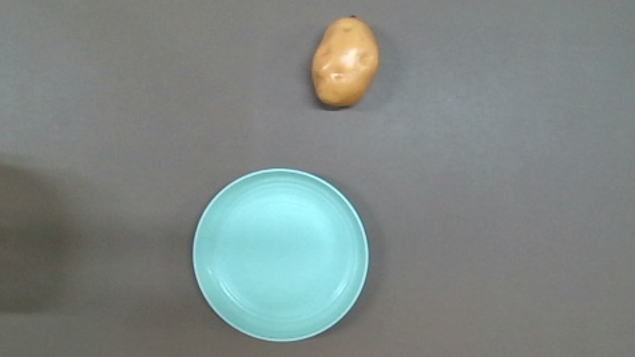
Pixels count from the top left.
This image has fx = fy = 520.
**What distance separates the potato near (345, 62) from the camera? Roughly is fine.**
The camera is 52 cm from the potato near (345, 62).

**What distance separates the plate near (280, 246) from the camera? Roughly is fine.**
The camera is 60 cm from the plate near (280, 246).

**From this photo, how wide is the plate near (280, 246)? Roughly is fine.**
It's about 20 cm across.

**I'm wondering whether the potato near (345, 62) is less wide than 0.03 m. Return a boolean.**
False

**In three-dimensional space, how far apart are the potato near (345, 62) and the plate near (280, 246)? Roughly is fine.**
22 cm

